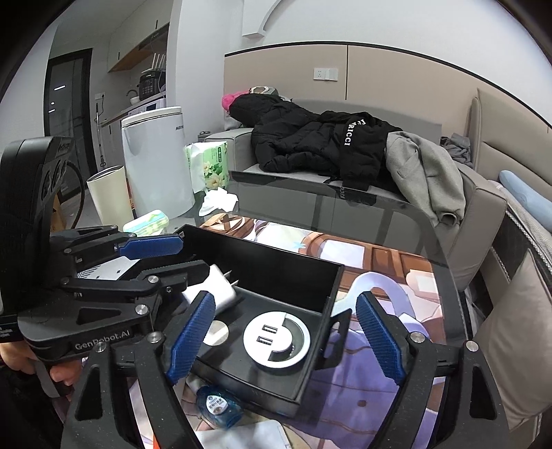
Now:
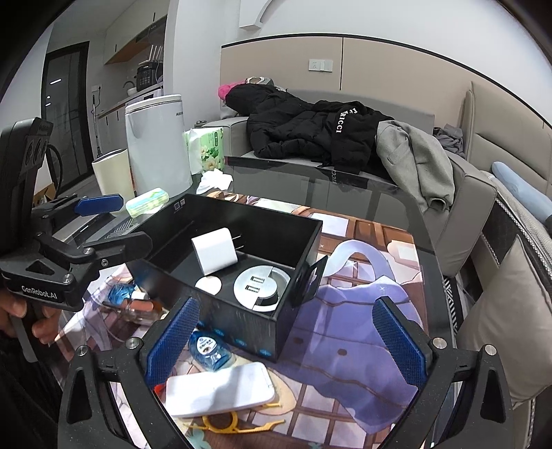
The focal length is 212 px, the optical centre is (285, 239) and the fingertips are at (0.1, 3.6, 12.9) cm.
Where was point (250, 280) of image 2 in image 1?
[261, 330]
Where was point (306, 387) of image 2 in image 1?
[325, 442]
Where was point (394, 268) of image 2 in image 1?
[414, 303]
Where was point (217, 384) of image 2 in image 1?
[231, 442]
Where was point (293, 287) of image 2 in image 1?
[319, 348]
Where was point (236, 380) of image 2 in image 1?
[250, 439]
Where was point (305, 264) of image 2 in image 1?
[327, 317]
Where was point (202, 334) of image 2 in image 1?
[211, 392]
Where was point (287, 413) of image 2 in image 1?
out of view
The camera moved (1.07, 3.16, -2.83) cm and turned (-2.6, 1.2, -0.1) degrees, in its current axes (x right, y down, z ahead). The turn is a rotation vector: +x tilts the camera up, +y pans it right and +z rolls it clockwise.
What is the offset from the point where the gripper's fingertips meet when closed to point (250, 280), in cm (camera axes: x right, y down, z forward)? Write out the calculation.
Match in image 1: (261, 330)
Lens distortion: too large to triangulate
Estimated depth: about 20.8 cm
Right of the camera: about -3.6 cm
Down from the camera: about 4.1 cm
Offset = (right, down, depth) - fingertips = (-3.6, 4.1, 20.8) - (0.1, 3.6, 12.9) = (-3.7, 0.5, 7.9) cm
Between the fingers? no
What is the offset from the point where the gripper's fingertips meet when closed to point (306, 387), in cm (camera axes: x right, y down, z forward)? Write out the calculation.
Match in image 1: (325, 442)
Lens distortion: too large to triangulate
Estimated depth: about 14.0 cm
Right of the camera: about 1.7 cm
Down from the camera: about 11.9 cm
Offset = (right, down, depth) - fingertips = (1.7, 11.9, 14.0) - (0.1, 3.6, 12.9) = (1.6, 8.3, 1.1) cm
Between the fingers? no
